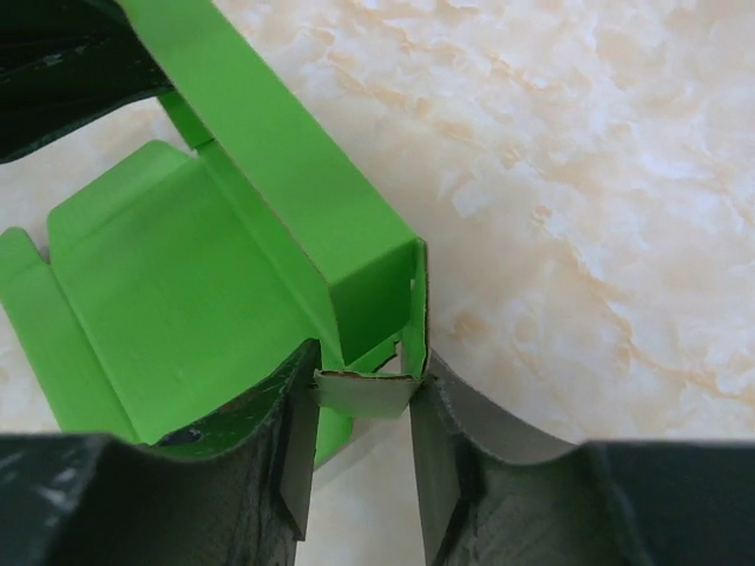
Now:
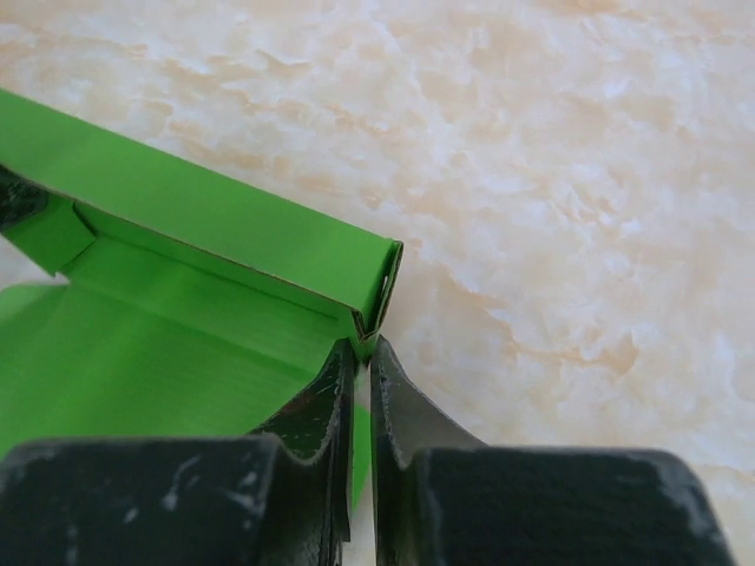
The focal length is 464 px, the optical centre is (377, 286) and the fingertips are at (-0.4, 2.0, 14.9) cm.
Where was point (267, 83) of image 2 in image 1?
[429, 23]
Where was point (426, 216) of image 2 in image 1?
[564, 186]
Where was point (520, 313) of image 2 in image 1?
[649, 315]
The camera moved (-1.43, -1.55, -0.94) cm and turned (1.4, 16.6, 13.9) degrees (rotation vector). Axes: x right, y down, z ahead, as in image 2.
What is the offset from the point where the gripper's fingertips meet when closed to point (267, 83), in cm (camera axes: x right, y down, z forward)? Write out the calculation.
Same point in image 1: (429, 23)
Lens distortion: small
Corrected for the turn = (429, 23) rotated by (-1.4, -16.6, -13.9) degrees = (230, 42)
Parallax in y = 42 - 83 = -41 px
Pixels from centre = 42 - 286 = -244 px
Depth = (focal length · move down - pixels from centre · move ahead) / parallax = (464 · (-1.55) - (-244) · (-0.94)) / (-41) = (-719.2 - 229.36) / (-41) = -948.56 / (-41) = 23.1 cm
Right of the camera = (x - centre x) · depth / focal length = (267 - 377) · 23.1 / 464 = -5.5 cm
Down from the camera = (y - centre y) · depth / focal length = (83 - 286) · 23.1 / 464 = -10.1 cm
Offset = (right, down, depth) - fingertips = (-5.5, -10.1, 23.1) - (-0.4, 2.0, 14.9) = (-5.1, -12.1, 8.2) cm
Would the fingertips close on that exact spot? no
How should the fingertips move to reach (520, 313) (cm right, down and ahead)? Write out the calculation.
Same point in image 1: (649, 315)
Lens distortion: small
Corrected for the turn = (649, 315) rotated by (-1.4, -16.6, -13.9) degrees = (492, 279)
Parallax in y = 279 - 313 = -34 px
Pixels from centre = 279 - 286 = -7 px
Depth = (focal length · move down - pixels from centre · move ahead) / parallax = (464 · (-1.55) - (-7) · (-0.94)) / (-34) = (-719.2 - 6.58) / (-34) = -725.78 / (-34) = 21.3 cm
Right of the camera = (x - centre x) · depth / focal length = (520 - 377) · 21.3 / 464 = 6.6 cm
Down from the camera = (y - centre y) · depth / focal length = (313 - 286) · 21.3 / 464 = 1.2 cm
Offset = (right, down, depth) - fingertips = (6.6, 1.2, 21.3) - (-0.4, 2.0, 14.9) = (7.0, -0.8, 6.4) cm
Would the fingertips close on that exact spot? no
